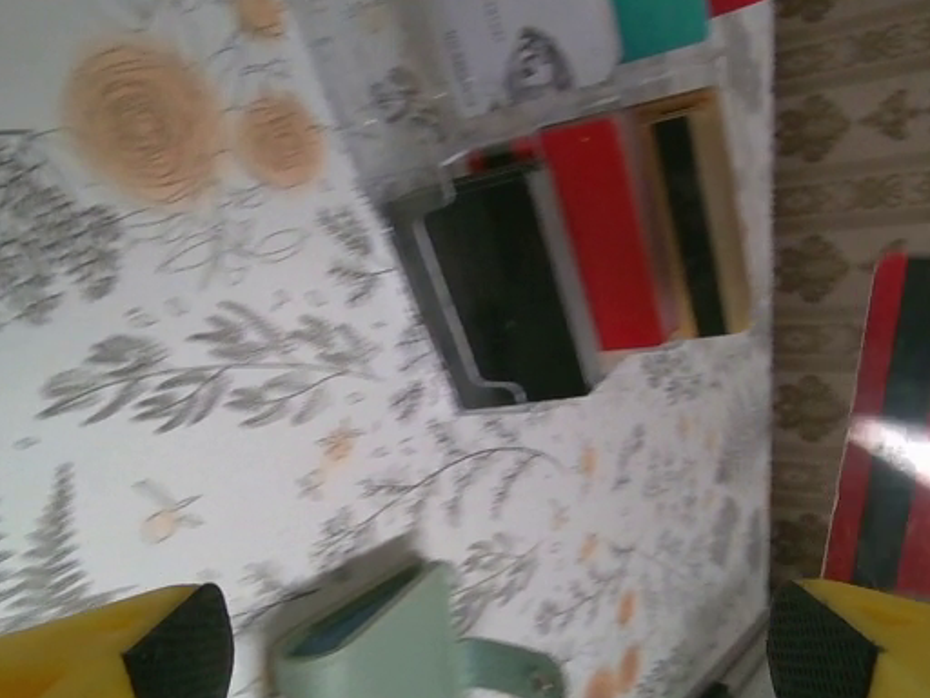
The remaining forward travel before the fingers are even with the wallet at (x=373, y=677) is 85 millimeters.
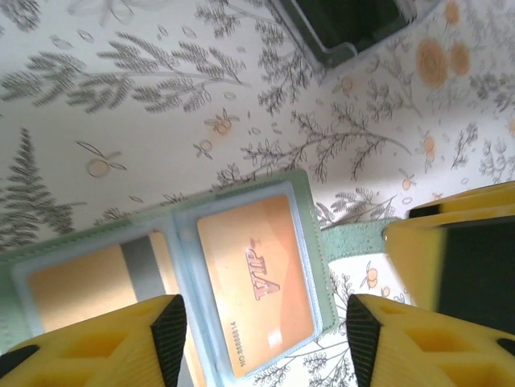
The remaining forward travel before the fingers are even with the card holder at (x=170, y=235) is 56 millimeters.
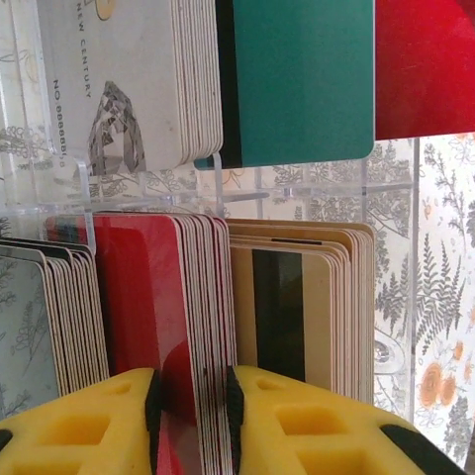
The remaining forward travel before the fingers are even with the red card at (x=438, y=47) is 25 millimeters.
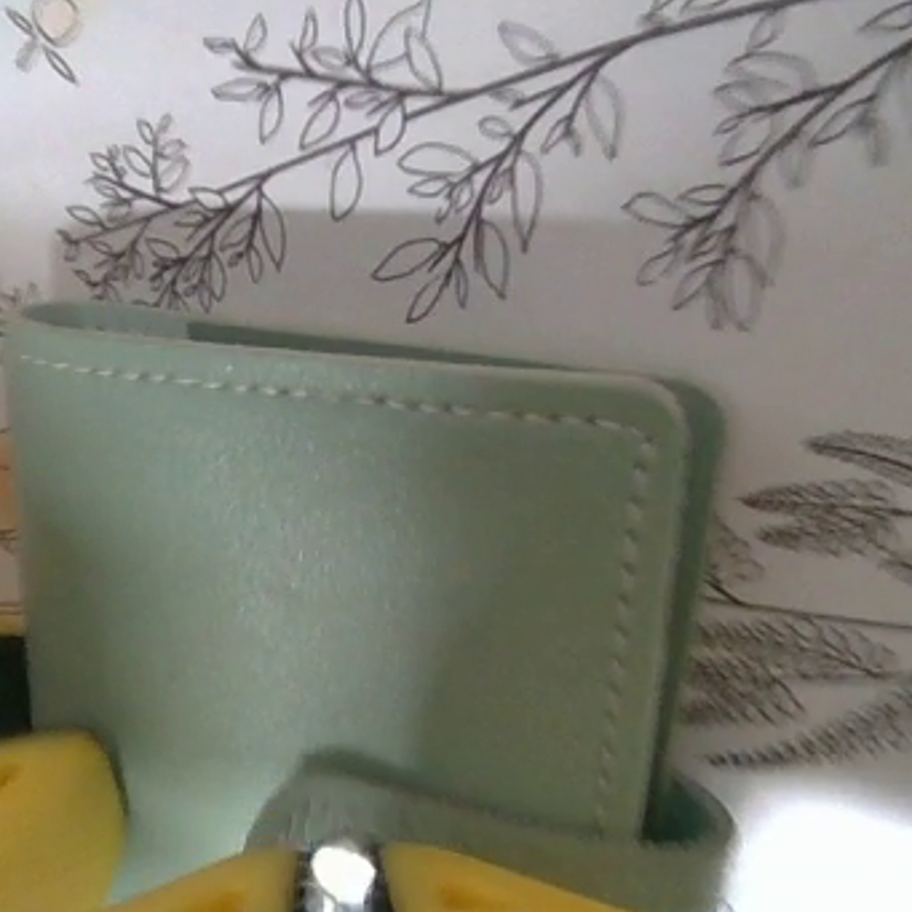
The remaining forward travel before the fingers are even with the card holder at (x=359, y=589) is 15 millimeters.
